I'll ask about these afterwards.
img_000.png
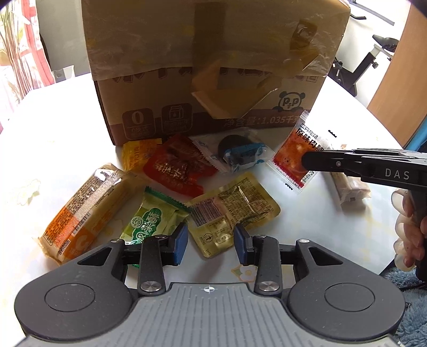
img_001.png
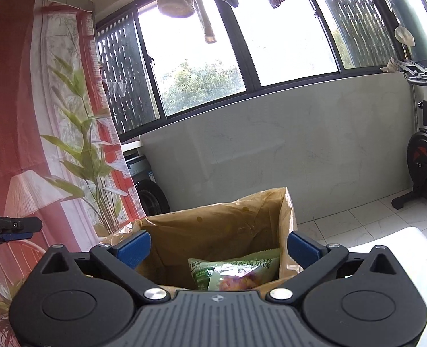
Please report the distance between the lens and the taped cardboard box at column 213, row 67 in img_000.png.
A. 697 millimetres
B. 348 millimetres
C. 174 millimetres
C
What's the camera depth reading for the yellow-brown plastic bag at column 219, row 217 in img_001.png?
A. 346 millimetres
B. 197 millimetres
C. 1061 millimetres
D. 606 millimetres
A
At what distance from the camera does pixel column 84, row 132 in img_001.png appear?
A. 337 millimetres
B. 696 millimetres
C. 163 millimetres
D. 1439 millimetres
B
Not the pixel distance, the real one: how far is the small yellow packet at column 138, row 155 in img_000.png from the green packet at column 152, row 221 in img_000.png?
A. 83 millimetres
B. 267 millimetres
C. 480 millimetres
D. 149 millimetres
A
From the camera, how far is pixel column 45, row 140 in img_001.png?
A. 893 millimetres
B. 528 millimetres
B
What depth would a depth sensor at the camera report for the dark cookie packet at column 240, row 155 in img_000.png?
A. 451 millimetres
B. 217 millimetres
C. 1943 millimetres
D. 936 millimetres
B
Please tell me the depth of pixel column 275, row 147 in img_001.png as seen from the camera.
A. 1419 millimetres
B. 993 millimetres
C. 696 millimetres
A
